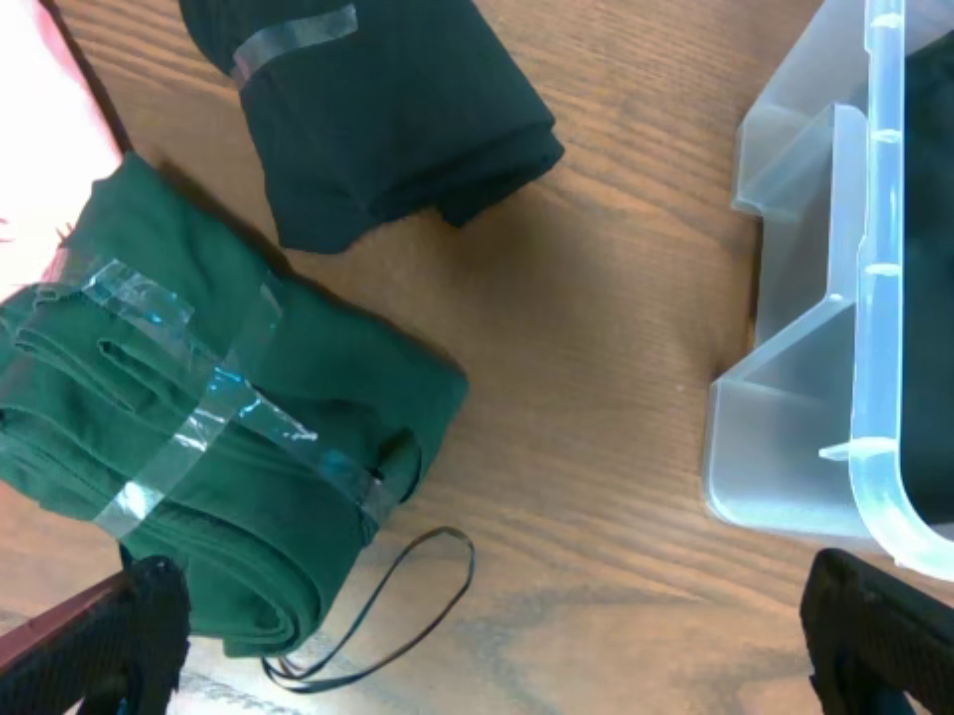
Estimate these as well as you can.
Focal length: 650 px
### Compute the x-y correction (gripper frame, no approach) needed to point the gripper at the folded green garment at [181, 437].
The alignment correction needed for the folded green garment at [181, 437] in the gripper's frame is 10.7 cm to the left and 5.5 cm down.

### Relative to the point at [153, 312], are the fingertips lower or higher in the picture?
In the picture, the fingertips appear lower than the point at [153, 312].

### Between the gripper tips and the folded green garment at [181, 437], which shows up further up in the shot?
The folded green garment at [181, 437] is further up in the shot.

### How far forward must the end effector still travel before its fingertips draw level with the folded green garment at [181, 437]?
In the gripper's forward direction, the gap from the tips to the folded green garment at [181, 437] measures 12.3 cm.

